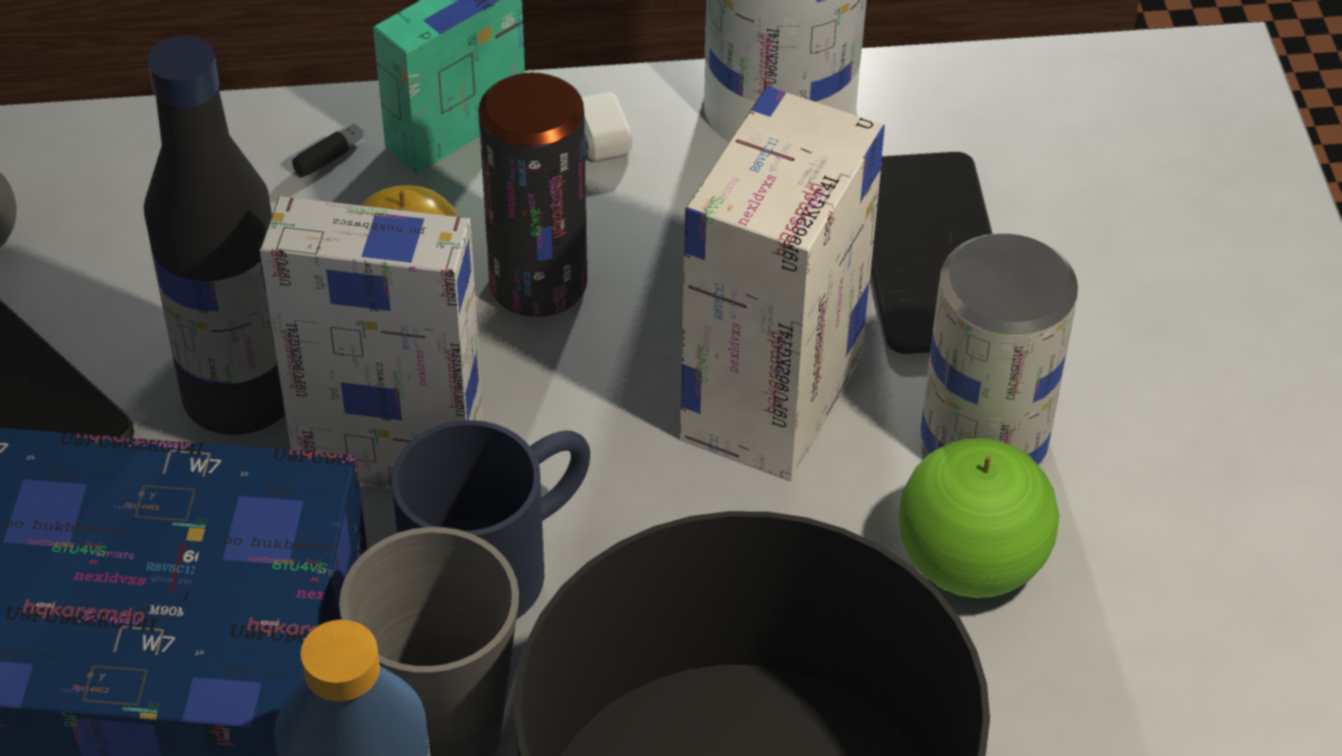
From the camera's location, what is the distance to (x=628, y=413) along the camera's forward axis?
134.6 cm

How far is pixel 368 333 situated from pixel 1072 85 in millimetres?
495

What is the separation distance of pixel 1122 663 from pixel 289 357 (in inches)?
16.72

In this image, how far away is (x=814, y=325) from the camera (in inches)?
49.22

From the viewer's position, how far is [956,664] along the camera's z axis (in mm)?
1132

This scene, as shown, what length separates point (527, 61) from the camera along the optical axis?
184.3 cm

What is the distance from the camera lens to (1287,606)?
1270 millimetres

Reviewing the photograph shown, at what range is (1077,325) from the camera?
54.71 inches

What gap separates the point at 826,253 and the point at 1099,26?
721mm

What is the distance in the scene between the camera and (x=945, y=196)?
4.726 ft

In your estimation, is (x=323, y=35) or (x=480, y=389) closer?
(x=480, y=389)

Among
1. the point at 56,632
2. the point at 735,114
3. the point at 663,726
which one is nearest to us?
the point at 56,632

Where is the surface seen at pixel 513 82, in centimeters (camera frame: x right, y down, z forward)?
(-7.9, -14.9, 131.3)

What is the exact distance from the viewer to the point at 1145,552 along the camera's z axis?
1.291 m

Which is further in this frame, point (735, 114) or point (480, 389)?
point (735, 114)

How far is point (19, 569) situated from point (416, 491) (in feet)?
0.641

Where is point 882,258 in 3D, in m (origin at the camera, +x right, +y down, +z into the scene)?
(0.114, -0.065, 1.409)
